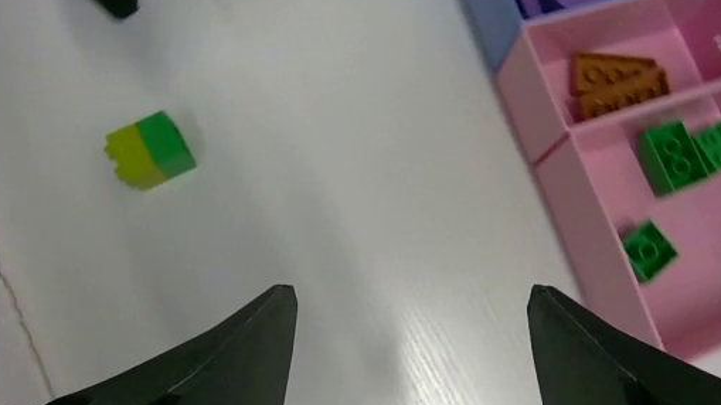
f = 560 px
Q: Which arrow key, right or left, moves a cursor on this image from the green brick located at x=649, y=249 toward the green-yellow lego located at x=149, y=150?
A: left
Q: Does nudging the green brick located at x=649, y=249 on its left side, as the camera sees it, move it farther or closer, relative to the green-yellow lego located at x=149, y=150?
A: farther
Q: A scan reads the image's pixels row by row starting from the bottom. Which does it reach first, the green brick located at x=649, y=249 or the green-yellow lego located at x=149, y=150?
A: the green brick
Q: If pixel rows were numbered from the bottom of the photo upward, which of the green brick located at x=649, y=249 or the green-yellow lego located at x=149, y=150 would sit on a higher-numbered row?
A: the green-yellow lego
